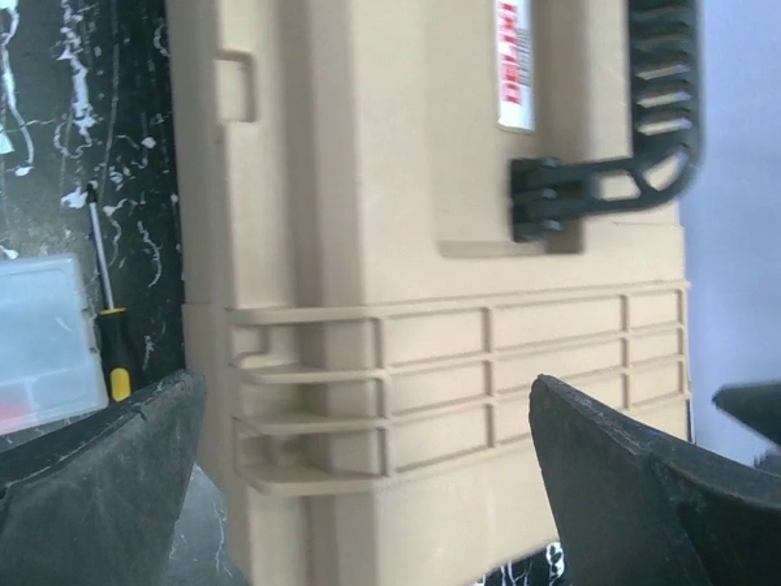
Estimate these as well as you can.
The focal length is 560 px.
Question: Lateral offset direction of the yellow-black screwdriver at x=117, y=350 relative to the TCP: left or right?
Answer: left

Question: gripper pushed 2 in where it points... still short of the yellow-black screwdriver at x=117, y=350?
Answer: yes

